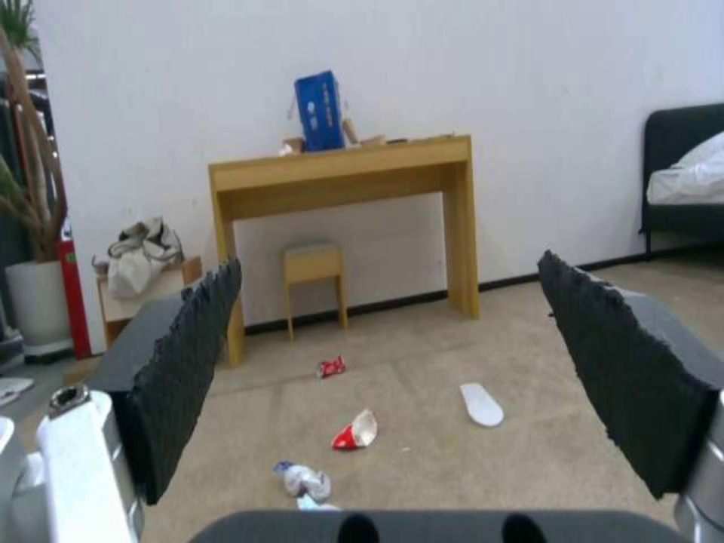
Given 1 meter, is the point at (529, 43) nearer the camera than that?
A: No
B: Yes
A
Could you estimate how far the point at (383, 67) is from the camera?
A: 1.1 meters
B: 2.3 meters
B
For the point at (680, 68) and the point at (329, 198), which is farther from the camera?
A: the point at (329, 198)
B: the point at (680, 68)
B
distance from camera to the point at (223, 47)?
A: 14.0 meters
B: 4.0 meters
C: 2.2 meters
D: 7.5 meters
C
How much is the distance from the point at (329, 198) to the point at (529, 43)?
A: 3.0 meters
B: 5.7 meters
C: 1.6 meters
C
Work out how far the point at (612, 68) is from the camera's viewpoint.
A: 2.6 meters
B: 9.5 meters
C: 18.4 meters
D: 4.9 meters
A
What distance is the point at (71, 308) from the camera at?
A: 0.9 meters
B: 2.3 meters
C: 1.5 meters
B
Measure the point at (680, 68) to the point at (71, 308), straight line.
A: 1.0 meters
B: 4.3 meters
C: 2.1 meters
B
